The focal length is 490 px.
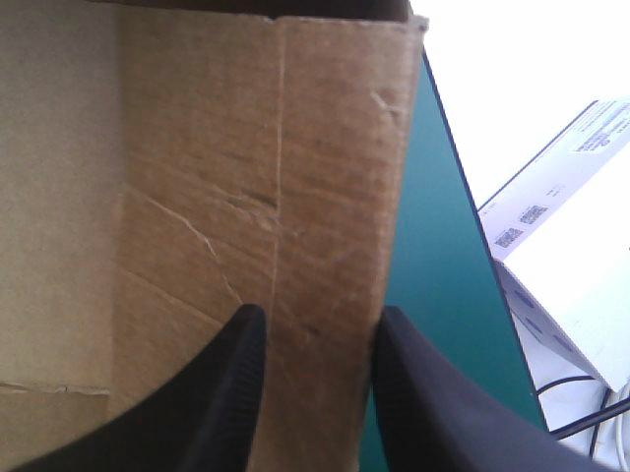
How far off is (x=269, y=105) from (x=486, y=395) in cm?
7.6

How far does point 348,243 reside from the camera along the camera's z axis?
0.111 metres

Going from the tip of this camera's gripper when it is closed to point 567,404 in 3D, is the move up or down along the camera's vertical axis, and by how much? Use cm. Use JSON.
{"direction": "down", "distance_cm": 10.7}

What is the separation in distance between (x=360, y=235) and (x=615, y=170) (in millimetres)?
217

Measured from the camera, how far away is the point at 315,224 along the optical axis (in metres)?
0.115

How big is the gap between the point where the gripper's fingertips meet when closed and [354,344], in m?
0.011

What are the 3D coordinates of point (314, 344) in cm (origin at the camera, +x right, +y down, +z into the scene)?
(0.0, 3.3, 12.1)

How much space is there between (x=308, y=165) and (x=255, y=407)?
0.056 m

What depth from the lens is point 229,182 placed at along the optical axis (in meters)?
0.128

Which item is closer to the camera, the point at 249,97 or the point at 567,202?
the point at 249,97

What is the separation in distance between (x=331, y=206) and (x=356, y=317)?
0.086ft

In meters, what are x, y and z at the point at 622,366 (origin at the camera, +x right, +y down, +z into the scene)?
(0.174, 0.086, 0.276)

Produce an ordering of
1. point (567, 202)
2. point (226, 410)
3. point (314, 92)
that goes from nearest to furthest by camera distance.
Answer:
point (226, 410), point (314, 92), point (567, 202)

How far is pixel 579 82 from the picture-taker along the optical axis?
0.321 metres

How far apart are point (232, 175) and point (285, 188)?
17 millimetres

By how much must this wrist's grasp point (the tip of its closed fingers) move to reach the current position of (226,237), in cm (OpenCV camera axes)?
(-2.5, -2.6, 1.0)

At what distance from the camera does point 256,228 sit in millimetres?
125

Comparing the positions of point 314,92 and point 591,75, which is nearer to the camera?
point 314,92

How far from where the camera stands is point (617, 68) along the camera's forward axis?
32.3 cm

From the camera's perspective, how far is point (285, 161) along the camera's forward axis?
0.381 ft

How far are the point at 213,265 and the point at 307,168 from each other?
0.044 m

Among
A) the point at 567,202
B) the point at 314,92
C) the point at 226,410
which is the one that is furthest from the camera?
the point at 567,202

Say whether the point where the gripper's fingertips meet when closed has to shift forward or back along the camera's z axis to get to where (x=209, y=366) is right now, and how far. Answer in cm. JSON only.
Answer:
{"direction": "back", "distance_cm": 3.4}

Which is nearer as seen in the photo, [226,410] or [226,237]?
[226,410]

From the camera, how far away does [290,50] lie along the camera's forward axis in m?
0.109

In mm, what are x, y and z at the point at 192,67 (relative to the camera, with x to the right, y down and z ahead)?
(-32, -38, 127)

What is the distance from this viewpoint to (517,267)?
0.262 m
